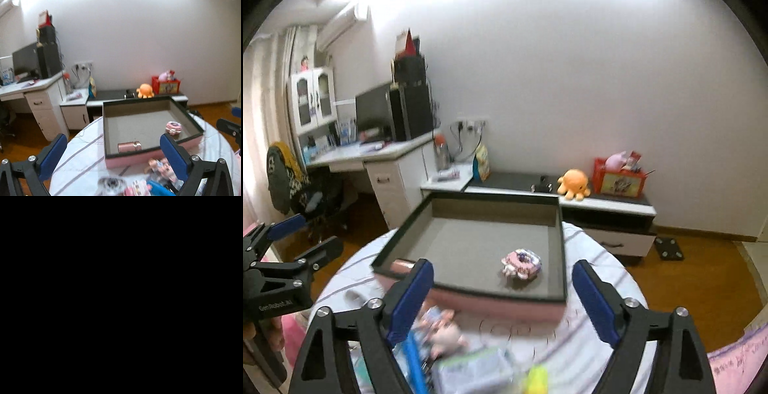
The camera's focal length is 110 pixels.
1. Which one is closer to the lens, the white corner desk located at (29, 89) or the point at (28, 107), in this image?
the white corner desk located at (29, 89)
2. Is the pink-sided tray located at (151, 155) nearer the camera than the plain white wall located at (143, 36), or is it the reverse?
the pink-sided tray
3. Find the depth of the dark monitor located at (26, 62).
101.2 cm
